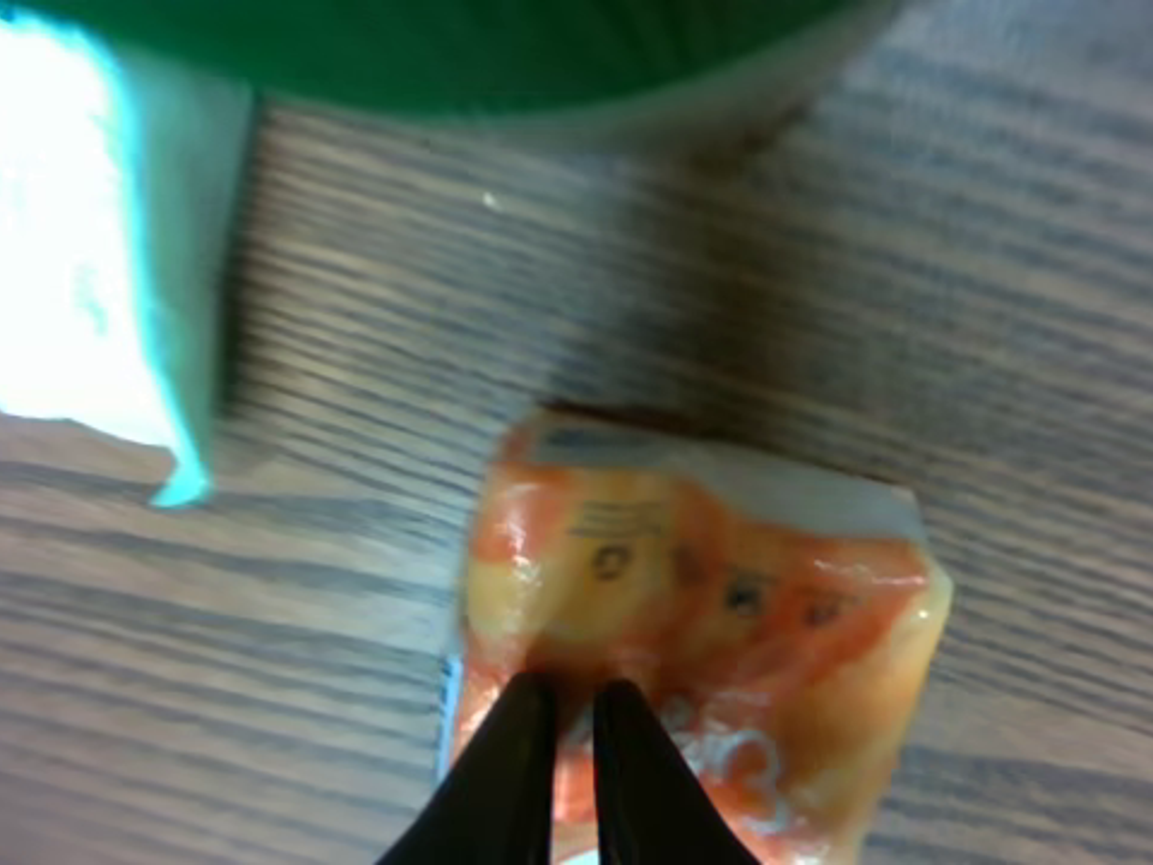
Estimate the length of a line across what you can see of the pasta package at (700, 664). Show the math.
True size ≈ 5.6 cm
Endpoints: (464, 617), (913, 708)
Size in the image = √((913 - 464)² + (708 - 617)²) = 458 px
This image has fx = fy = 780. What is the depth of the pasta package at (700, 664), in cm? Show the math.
Distance from the camera = focal length × true size / size in the image = 780 × 5.6 / 458 = 9.5 cm
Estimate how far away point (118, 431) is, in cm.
10.9
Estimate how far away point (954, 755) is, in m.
0.110
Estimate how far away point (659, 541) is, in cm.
9.0
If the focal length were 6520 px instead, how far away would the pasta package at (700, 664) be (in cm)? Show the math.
Distance from the camera = focal length × true size / size in the image = 6520 × 5.6 / 458 = 79.7 cm
